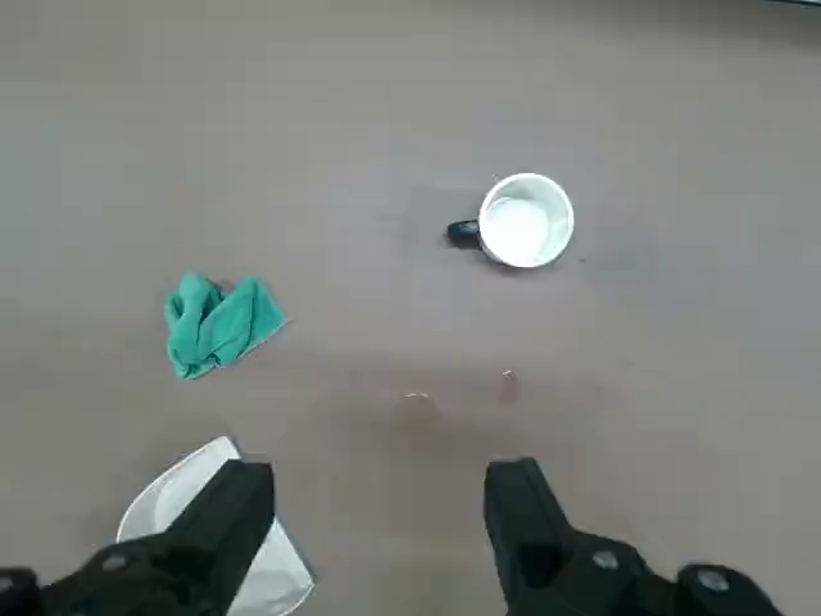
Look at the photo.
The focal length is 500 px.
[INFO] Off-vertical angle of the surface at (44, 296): 90 deg
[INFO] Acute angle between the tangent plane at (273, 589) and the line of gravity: 90 deg
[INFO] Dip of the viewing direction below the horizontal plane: 85 deg
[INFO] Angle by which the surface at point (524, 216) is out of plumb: 88 deg
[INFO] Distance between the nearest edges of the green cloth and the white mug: 21.7 centimetres
